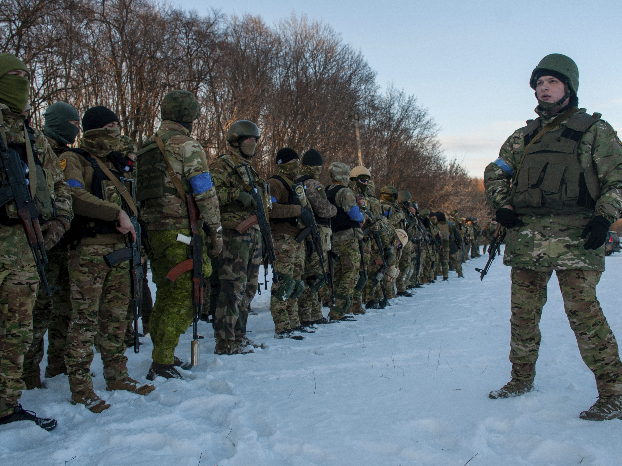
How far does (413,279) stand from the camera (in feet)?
37.3

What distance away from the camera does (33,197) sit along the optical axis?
2.54 meters

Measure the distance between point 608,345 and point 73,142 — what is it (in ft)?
13.2

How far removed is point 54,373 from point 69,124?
2059 mm

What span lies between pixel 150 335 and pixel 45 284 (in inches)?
76.2

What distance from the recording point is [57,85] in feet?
41.1

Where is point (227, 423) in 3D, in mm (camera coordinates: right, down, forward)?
(-496, 1132, 2662)

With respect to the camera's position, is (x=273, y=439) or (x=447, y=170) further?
(x=447, y=170)

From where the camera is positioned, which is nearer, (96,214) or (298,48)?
(96,214)

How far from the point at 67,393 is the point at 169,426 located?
1123 mm

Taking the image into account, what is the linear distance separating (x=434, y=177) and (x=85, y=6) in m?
26.9

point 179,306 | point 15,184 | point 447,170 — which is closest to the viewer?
point 15,184

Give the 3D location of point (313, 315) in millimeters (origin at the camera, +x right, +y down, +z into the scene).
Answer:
(36, 1149, 6287)

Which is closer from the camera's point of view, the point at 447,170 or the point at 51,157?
the point at 51,157

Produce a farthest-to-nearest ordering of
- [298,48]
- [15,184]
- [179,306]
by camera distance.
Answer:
[298,48] > [179,306] > [15,184]

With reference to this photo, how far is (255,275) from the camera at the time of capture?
186 inches

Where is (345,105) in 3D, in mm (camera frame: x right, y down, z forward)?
(1708, -6466, 22967)

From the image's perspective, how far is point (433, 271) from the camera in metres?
13.4

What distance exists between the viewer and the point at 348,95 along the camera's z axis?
77.0 ft

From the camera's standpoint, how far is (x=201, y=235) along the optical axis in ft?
12.5

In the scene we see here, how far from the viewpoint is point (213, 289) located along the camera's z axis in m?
5.74

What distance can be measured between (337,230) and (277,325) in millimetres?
1952

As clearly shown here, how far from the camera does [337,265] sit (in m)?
6.82
